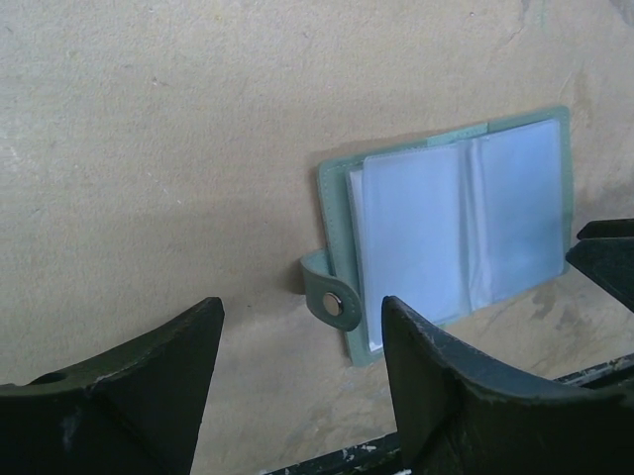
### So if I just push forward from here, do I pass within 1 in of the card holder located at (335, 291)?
yes

